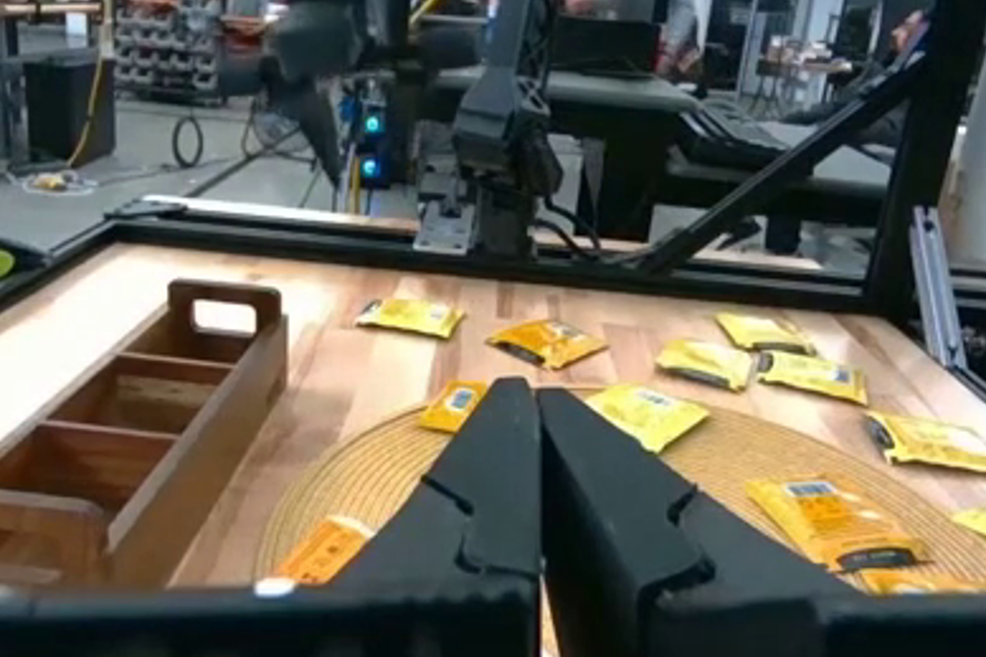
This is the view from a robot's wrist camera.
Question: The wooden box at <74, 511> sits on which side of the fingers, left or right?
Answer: Confirmed: left.

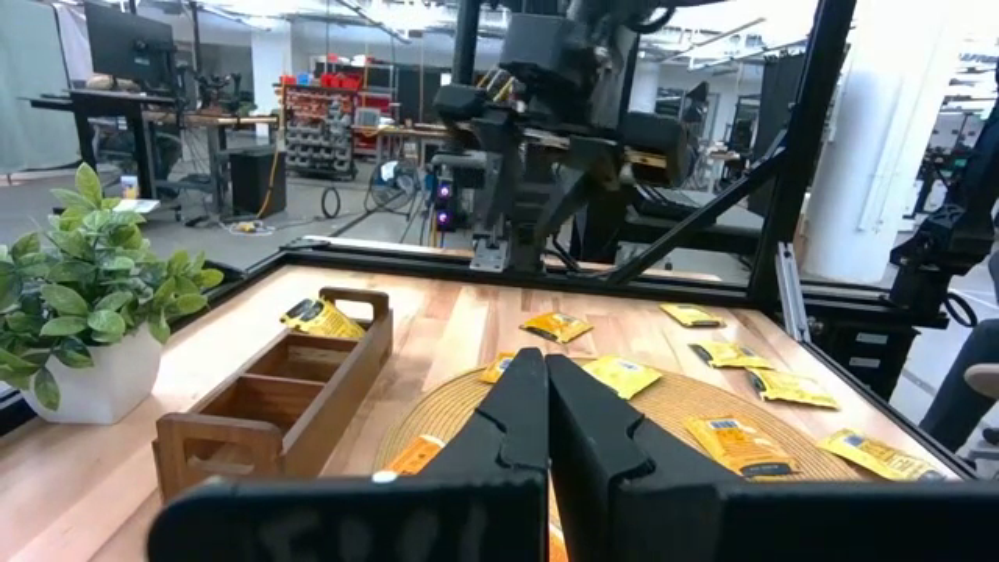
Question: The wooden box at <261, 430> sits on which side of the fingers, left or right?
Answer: Confirmed: left.

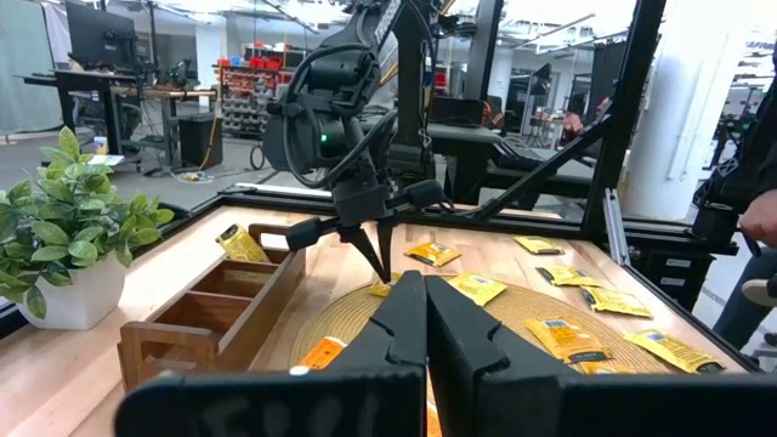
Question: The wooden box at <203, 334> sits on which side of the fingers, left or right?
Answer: Confirmed: left.

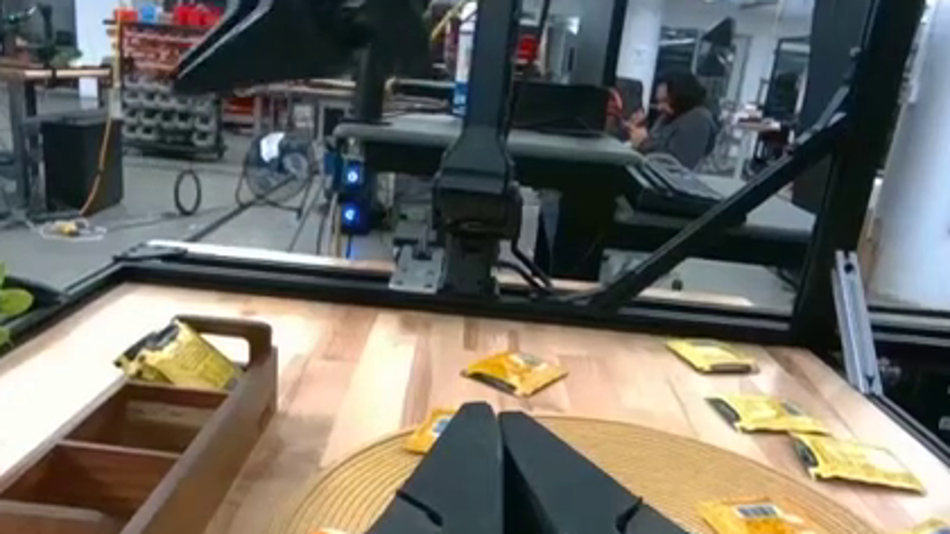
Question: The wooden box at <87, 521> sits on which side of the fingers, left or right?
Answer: Confirmed: left.

